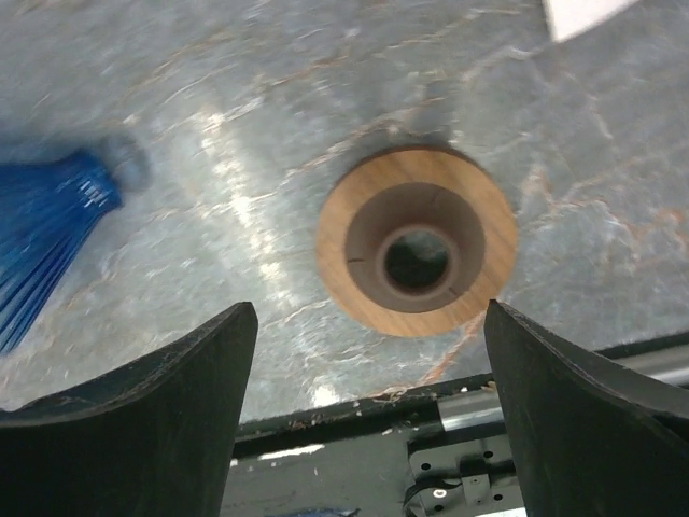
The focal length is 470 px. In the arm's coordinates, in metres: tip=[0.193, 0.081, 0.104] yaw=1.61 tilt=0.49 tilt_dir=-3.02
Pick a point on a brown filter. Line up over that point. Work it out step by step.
Brown filter: pixel (417, 231)
Going straight down, the gripper lands at: (377, 237)
Error right in the image ≈ 0.018 m
Error up in the image ≈ 0.004 m
Image right, in the arm's axes = (cos(yaw), sin(yaw)) = (cos(1.61), sin(1.61)) = (-0.039, 0.999)
Image up, in the arm's axes = (-sin(yaw), cos(yaw)) = (-0.999, -0.039)
Move = error right × image right + error up × image up = 0.018 × (-0.039, 0.999) + 0.004 × (-0.999, -0.039) = (-0.005, 0.018) m
Target = tip + move = (0.193, 0.081) + (-0.005, 0.018) = (0.188, 0.099) m
Distance to move = √((-0.005)² + 0.018²) = 0.019 m
Lined up before moving (within 0.02 m)? 0.019 < 0.02, so yes
